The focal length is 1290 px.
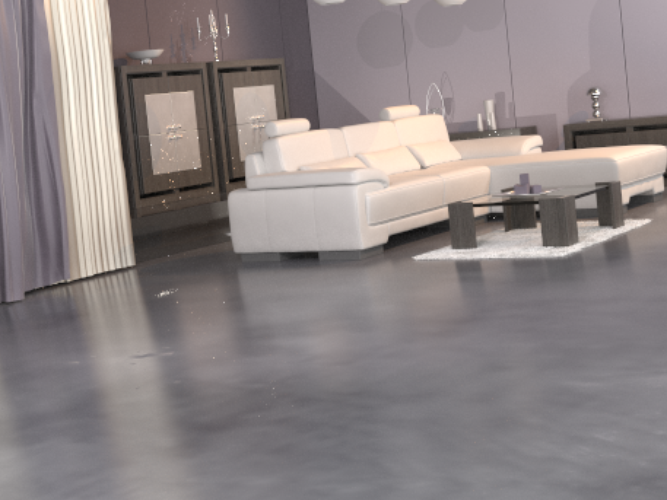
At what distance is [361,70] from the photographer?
1224cm

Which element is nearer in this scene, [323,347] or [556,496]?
[556,496]

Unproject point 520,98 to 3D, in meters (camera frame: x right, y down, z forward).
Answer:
(1.62, -1.33, 11.49)

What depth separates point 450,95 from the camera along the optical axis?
11.8 metres

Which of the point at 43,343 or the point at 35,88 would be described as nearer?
the point at 43,343

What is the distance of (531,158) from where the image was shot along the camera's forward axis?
9066mm

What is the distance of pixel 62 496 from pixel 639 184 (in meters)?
6.50

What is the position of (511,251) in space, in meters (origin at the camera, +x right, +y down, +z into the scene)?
(0.97, 0.00, 7.26)

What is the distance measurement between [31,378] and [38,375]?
52 mm

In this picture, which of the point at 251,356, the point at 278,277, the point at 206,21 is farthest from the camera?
the point at 206,21

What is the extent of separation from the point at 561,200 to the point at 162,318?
2.42m

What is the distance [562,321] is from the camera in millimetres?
5130

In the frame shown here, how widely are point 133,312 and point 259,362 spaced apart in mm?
1700

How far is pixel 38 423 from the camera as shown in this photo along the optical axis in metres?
4.13

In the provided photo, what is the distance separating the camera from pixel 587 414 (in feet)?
12.1

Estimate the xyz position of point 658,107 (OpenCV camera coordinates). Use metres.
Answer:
(2.64, -1.18, 10.90)

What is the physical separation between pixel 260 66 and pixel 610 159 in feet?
11.6

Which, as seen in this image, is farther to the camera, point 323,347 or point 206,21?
point 206,21

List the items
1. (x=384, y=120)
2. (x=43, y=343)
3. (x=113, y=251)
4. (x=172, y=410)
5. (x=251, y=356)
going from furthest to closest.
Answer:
(x=384, y=120)
(x=113, y=251)
(x=43, y=343)
(x=251, y=356)
(x=172, y=410)

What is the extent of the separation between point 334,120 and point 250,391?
8.31 meters

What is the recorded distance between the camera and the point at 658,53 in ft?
35.5

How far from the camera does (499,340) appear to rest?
4.86m

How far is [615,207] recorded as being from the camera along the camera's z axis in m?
7.92
